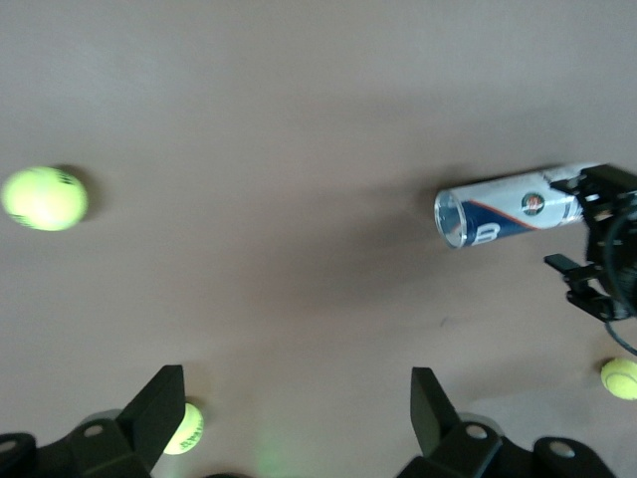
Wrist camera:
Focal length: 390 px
I'm checking: the point at (119, 63) further than 10 inches from the camera? Yes or no?
Yes.
How much more distant than the can at (508, 205) is the point at (139, 379)? Round it.
4 inches.
Not the pixel distance, the real one: how far is the point at (106, 239) from the can at (508, 205)? Round it.
19 inches.
Please compare the point at (528, 222) and the point at (364, 294) and say which is nearer to the camera.
The point at (528, 222).
